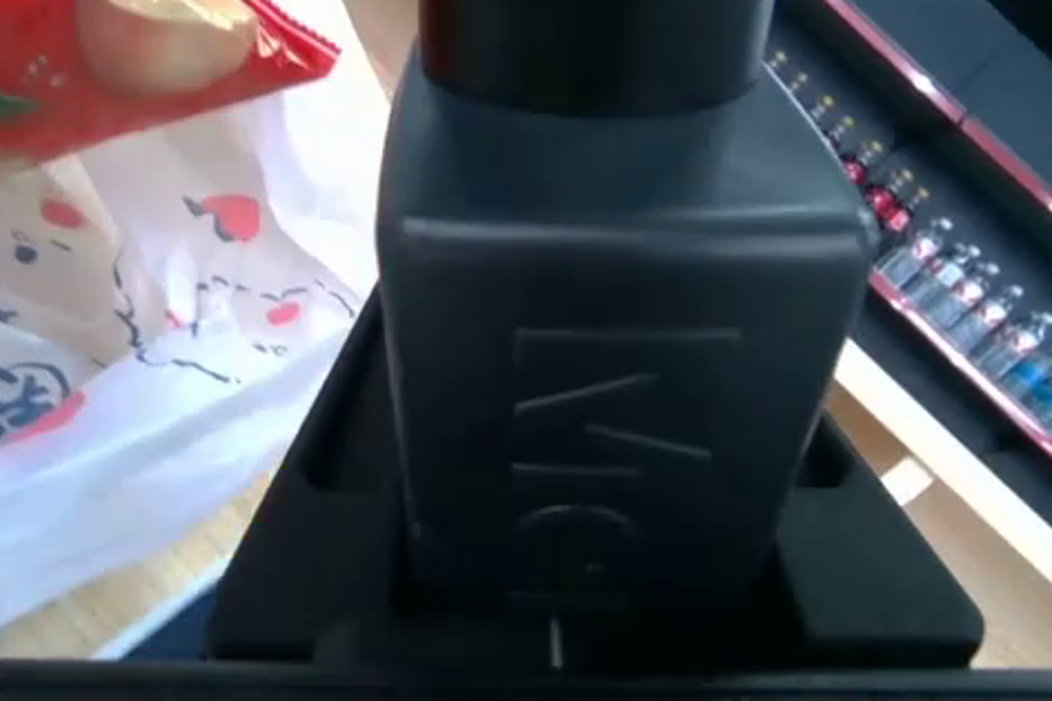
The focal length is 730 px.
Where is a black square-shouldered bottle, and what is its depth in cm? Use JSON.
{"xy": [626, 230], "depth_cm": 4.9}
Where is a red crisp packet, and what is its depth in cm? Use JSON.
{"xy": [18, 30], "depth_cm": 14.9}
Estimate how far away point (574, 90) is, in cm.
5.7
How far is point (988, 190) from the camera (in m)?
1.640
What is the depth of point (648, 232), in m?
0.050
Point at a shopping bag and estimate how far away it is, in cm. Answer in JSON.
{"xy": [63, 357], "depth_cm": 21.8}
